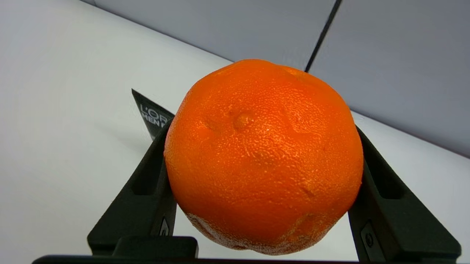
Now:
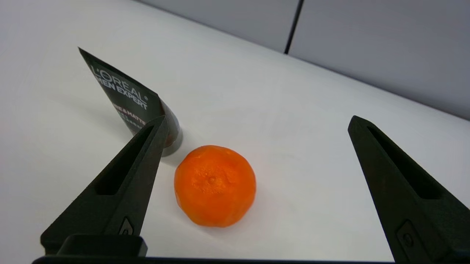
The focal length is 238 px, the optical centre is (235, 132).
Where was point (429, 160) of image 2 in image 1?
[432, 195]
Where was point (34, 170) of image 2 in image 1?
[61, 196]
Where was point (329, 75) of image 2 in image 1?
hidden
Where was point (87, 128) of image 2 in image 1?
[112, 155]
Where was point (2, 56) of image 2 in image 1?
[32, 83]
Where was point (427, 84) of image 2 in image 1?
[428, 124]
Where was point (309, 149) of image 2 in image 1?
hidden
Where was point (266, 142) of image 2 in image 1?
hidden
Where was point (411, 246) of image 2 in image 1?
on the gripper
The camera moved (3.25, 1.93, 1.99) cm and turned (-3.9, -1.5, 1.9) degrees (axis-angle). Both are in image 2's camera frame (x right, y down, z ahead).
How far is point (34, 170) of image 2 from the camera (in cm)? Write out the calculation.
Same point in image 1: (61, 196)
Lens distortion: small
Corrected for the turn = (61, 196) rotated by (3.9, 1.5, -1.9) degrees = (75, 183)
Disparity in x = 75 - 34 = 41 px
Pixels from centre = 75 - 235 = -160 px
Depth = (focal length * move right - pixels from centre * move ahead) / disparity = (238 * 3.25 - (-160) * 1.99) / 41 = (773.5 - (-318.4)) / 41 = 1091.9 / 41 = 26.6 cm
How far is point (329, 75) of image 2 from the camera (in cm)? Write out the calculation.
Same point in image 1: hidden, so can't triangulate
Depth by eye ≈ 33.9 cm
